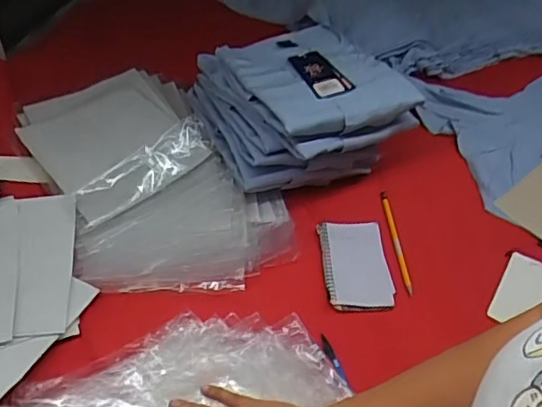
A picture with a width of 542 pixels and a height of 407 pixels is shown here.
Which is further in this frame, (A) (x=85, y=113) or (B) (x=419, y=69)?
(B) (x=419, y=69)

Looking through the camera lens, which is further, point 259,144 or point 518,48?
point 518,48

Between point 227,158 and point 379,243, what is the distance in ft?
0.828

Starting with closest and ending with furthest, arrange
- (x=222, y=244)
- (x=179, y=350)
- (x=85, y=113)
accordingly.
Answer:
(x=179, y=350)
(x=222, y=244)
(x=85, y=113)

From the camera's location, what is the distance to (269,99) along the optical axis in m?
0.748

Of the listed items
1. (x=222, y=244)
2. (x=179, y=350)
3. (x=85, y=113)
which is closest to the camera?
(x=179, y=350)

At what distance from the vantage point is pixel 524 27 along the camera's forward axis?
1158 mm

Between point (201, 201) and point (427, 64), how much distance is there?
547 mm

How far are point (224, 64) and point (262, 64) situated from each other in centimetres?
5.9

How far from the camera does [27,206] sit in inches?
29.44

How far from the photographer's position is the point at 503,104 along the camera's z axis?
3.273ft

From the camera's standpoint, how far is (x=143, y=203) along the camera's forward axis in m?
0.777

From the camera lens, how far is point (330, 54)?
0.818m

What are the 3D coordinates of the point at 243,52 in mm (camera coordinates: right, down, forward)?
(-42, -228, 838)

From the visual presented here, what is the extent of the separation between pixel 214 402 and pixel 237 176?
326mm

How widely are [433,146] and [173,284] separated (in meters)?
0.486

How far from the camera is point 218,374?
62.9 cm

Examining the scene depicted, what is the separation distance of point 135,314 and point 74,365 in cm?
9.1

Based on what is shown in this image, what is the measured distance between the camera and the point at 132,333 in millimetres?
670

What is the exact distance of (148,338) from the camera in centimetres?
65.5

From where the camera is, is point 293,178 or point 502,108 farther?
point 502,108

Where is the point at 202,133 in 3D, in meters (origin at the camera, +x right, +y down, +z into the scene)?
(-0.103, -0.106, 0.835)

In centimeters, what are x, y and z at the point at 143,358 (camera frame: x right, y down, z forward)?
(-14.7, 17.9, 64.0)
